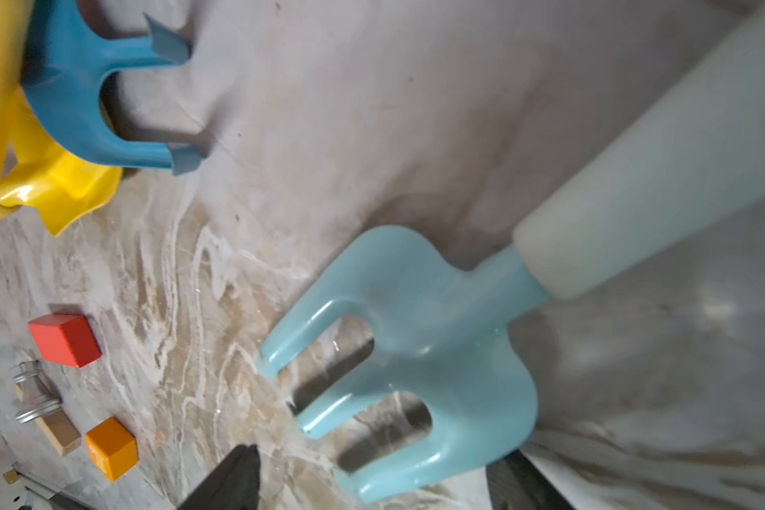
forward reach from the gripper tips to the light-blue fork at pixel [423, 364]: 10 mm
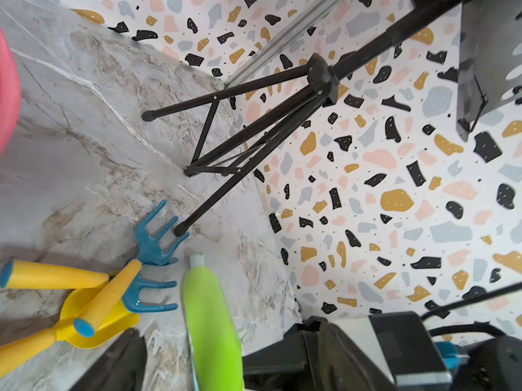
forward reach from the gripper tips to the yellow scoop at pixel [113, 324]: 154 mm
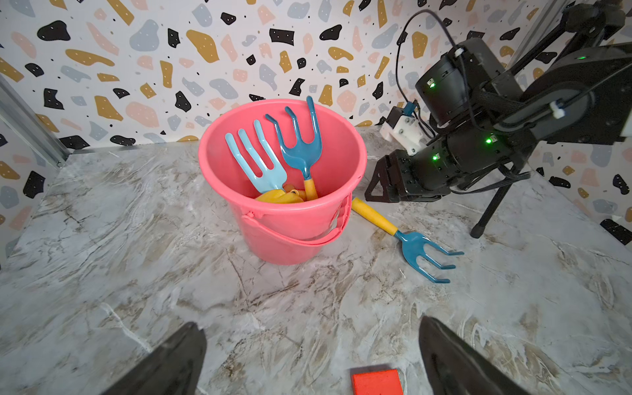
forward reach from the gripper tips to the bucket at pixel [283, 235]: 145 mm
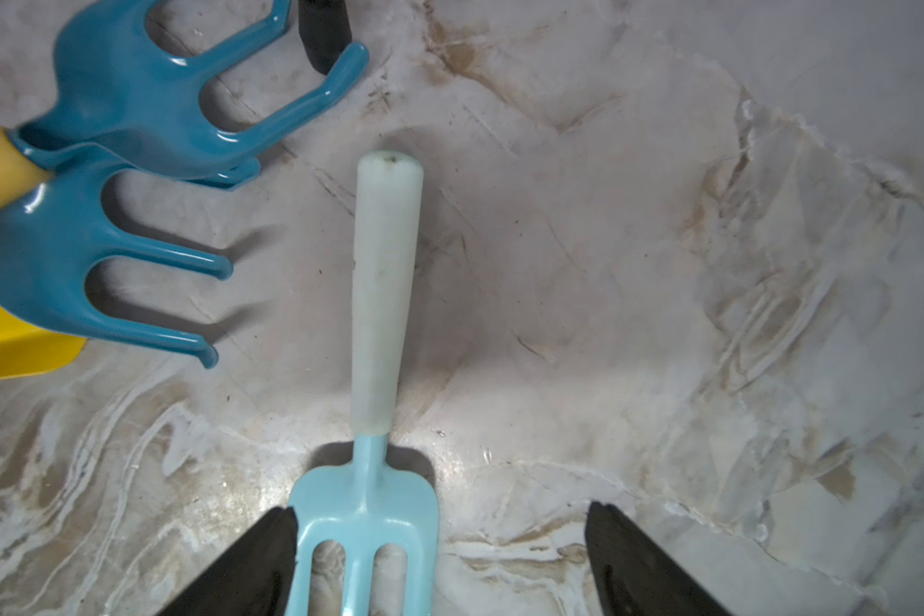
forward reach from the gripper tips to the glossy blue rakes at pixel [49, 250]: 68 mm
